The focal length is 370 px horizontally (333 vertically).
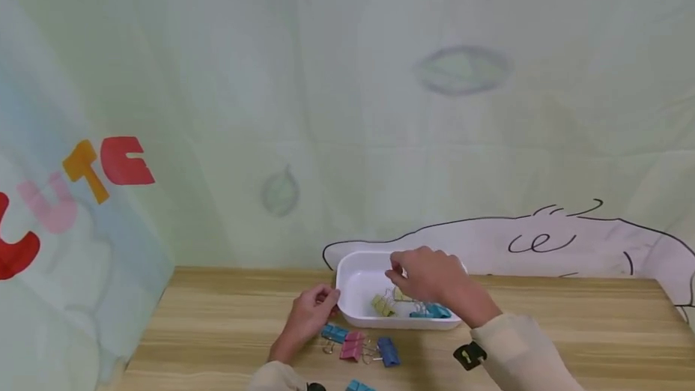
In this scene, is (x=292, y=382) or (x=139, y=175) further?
(x=139, y=175)

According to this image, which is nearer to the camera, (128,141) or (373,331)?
(128,141)

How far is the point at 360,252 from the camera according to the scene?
0.704 metres

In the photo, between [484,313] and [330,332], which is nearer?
[484,313]

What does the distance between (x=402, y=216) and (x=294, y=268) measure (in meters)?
0.256

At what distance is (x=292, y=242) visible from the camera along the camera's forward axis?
0.700m

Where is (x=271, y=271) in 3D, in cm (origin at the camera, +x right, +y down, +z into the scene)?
(-15.7, 17.4, 73.9)

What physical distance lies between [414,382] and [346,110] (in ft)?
1.590

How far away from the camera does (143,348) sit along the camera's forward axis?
2.008 feet

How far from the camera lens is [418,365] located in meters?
0.600

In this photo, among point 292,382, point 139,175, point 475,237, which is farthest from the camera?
point 475,237

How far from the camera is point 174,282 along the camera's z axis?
71.7 cm

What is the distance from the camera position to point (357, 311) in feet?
2.240

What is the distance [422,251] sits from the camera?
0.515m

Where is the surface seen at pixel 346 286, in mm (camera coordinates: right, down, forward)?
(-2, 196, 698)

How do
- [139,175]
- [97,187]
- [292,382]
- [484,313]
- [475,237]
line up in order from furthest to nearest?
[475,237], [139,175], [97,187], [292,382], [484,313]

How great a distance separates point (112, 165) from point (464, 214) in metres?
0.578

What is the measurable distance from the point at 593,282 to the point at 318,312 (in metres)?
0.564

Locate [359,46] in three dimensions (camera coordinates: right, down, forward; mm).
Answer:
(14, -193, 447)

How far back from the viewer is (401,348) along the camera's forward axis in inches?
24.45

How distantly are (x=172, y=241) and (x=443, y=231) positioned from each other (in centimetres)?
51.4

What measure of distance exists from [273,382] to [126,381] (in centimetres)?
29.7

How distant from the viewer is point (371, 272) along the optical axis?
2.296 feet
